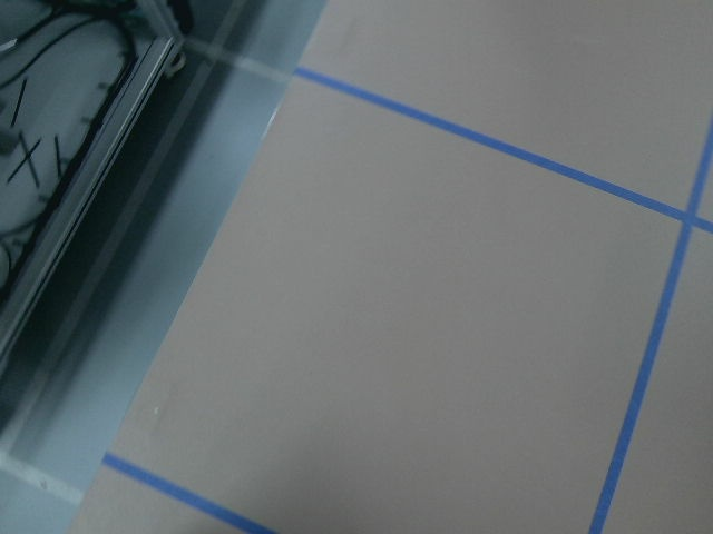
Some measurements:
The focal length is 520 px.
The camera is separated from point (232,350) by 440 millimetres.
From where the picture was taken, point (662,398) is about 437 millimetres away.
Point (559,105) and point (232,350) are 374 millimetres apart.
Point (544,421) is at a depth of 434 millimetres.
